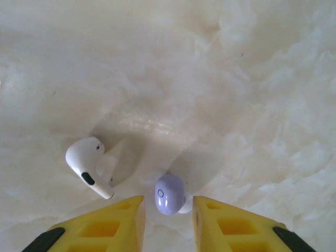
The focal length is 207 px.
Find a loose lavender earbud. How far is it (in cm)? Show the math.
Position in the image: (169, 194)
Edge pixels: (168, 173), (171, 214)
Size in pixels = sqrt((171 - 168)^2 + (214 - 173)^2) = 41 px
Physical size ≈ 2.1 cm
Distance from the camera = focal length * physical size / size in pixels = 207 * 2.1 / 41 = 10.6 cm
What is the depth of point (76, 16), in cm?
8.6
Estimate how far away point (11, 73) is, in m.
0.08
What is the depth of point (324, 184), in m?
0.18
